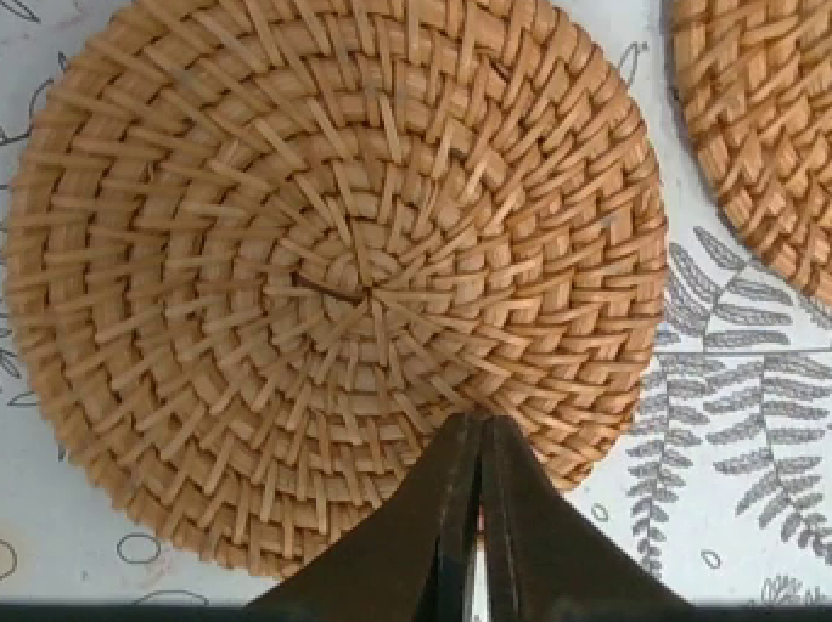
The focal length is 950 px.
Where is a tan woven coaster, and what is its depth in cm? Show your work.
Position in the image: (336, 244)
Opposite edges: (16, 337), (648, 139)
Size in the image = sqrt((648 - 16)**2 + (337 - 139)**2) = 662 px
Actual size ~ 9.4 cm
Distance = focal length * actual size / size in the image = 950 * 9.4 / 662 = 13.5 cm
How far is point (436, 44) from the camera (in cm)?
13.0
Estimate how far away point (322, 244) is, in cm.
13.5
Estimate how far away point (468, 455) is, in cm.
12.7
